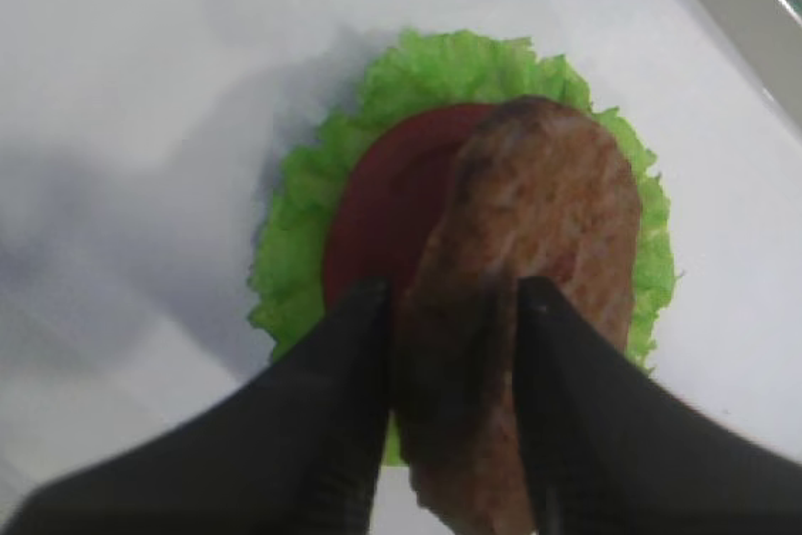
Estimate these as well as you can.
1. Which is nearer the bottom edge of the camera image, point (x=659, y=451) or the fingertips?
point (x=659, y=451)
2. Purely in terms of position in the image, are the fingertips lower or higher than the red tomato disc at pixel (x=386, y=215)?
lower
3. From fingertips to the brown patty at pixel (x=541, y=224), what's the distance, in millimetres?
30 millimetres
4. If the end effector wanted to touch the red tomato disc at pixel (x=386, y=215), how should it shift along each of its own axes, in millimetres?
left 17 millimetres, up 7 millimetres and forward 52 millimetres
